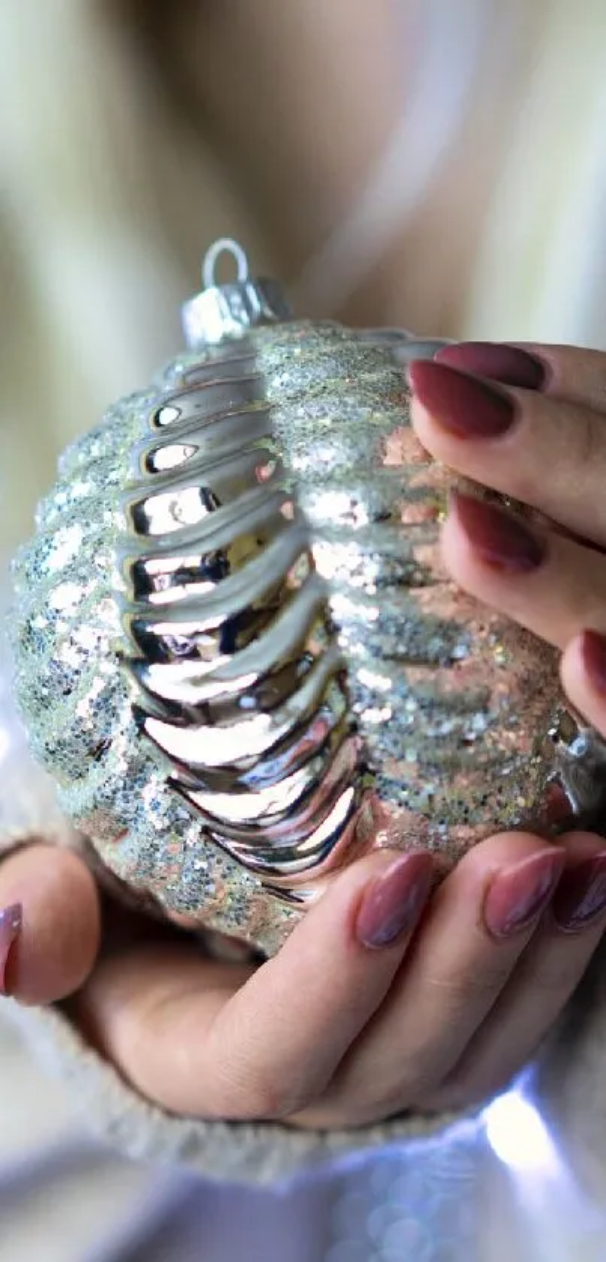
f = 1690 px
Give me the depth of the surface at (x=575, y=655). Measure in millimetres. 200 millimetres
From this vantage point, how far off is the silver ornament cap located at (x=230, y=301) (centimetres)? 24.5 centimetres
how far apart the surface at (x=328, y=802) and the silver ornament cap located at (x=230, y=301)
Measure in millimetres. 81 millimetres
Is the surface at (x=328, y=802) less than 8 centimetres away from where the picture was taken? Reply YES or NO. NO
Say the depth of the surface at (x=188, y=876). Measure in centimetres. 21.6 centimetres
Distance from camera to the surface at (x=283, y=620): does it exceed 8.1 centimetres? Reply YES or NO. YES
